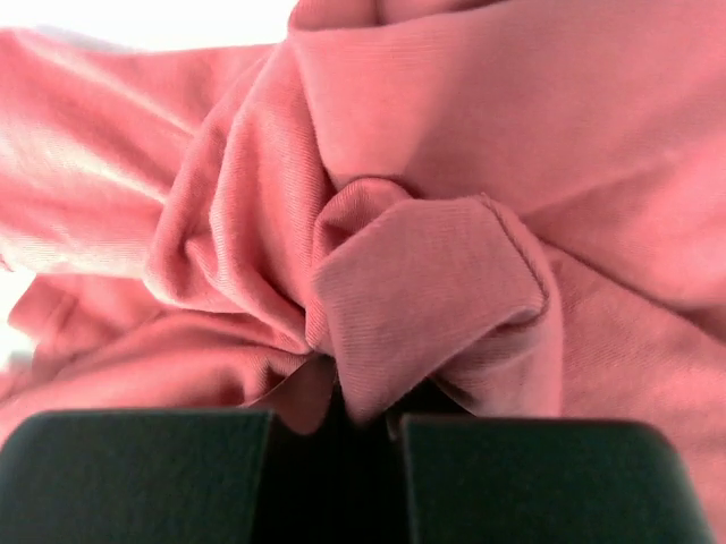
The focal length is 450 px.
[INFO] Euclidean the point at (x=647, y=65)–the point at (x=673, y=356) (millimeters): 81
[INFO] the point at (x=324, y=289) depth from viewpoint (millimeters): 104
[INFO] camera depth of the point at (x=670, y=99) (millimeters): 114
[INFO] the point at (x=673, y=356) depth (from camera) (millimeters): 127
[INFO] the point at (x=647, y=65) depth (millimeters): 112
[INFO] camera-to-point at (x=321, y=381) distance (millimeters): 95
